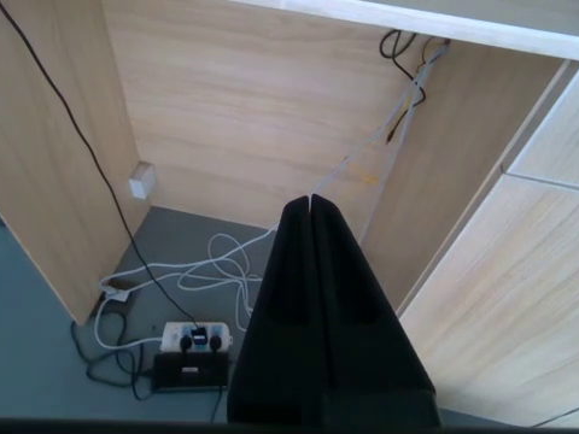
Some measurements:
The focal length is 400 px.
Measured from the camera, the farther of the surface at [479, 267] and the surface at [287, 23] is the surface at [287, 23].
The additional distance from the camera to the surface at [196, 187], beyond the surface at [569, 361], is fifty-two centimetres.
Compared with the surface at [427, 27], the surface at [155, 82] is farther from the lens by sixty-five centimetres.
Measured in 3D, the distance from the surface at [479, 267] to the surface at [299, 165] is sixty-four centimetres.
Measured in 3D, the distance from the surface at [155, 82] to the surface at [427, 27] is eighty centimetres.
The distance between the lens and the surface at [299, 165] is one hundred eleven centimetres.
